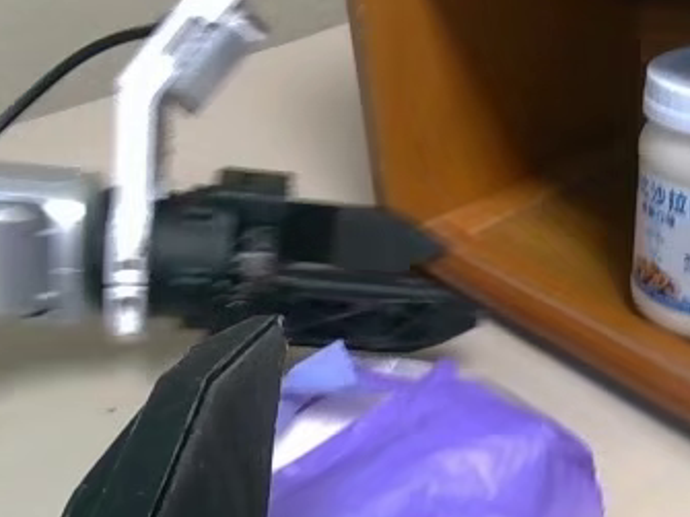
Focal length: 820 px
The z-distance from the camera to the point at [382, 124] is 33.6 cm.
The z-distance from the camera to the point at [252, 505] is 9.1 cm.
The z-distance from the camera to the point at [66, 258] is 26.1 cm.
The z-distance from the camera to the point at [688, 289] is 25.6 cm.
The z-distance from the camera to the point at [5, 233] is 25.2 cm.
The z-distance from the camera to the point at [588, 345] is 28.3 cm.
